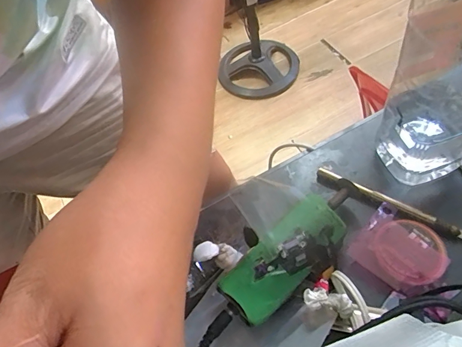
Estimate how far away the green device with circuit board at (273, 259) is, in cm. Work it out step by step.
Edge pixels: (234, 307), (335, 213)
Physical size ≈ 9.4 cm
Apparent size = √((335 − 234)² + (307 − 213)²) = 138 px
Focal length ≈ 380 px
Depth = focal length × physical size / apparent size = 380 × 9.4 / 138 = 25.9 cm
